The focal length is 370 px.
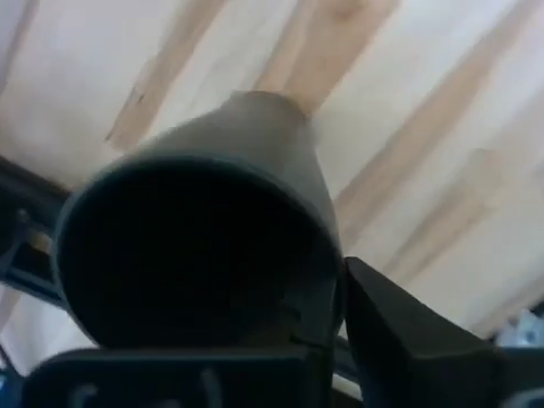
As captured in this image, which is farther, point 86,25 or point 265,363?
point 86,25

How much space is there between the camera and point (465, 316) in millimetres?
288

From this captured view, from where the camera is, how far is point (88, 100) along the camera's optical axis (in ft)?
0.69

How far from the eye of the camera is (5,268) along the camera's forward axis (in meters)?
0.24

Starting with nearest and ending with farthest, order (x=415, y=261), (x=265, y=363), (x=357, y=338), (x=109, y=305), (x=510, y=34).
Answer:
(x=265, y=363) → (x=357, y=338) → (x=109, y=305) → (x=510, y=34) → (x=415, y=261)

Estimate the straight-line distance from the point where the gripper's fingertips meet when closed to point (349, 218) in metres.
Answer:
0.14

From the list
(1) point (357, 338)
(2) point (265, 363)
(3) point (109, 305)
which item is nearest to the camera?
(2) point (265, 363)

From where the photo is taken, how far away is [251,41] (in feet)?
0.64

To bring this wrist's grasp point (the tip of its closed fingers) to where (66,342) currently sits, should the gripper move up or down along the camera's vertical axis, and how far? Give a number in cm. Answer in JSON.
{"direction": "down", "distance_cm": 8.9}

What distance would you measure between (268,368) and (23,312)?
0.31m

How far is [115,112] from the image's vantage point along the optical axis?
213 mm

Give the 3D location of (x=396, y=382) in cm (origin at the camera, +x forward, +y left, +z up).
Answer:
(5.8, -2.1, -3.0)

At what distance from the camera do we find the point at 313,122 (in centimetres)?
21.3

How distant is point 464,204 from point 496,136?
0.160ft

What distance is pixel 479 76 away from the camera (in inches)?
7.76

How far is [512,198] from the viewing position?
0.23 m

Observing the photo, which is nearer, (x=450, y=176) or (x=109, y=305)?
(x=109, y=305)

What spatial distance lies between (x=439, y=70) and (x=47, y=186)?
0.779ft

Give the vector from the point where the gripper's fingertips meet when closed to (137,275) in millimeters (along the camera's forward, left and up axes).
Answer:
(16, 64, -3)

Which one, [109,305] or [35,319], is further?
[35,319]

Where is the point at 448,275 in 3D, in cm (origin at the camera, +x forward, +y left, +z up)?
(26.7, -13.5, -5.5)

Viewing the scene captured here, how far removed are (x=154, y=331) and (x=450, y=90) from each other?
193mm

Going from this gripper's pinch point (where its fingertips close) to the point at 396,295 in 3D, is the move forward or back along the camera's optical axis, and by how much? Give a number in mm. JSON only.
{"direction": "back", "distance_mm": 32}

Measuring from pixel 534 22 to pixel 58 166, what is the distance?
281 millimetres

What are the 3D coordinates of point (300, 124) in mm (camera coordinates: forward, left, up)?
(192, -16, 42)

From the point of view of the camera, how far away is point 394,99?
205 mm

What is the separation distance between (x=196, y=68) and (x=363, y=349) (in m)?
0.17
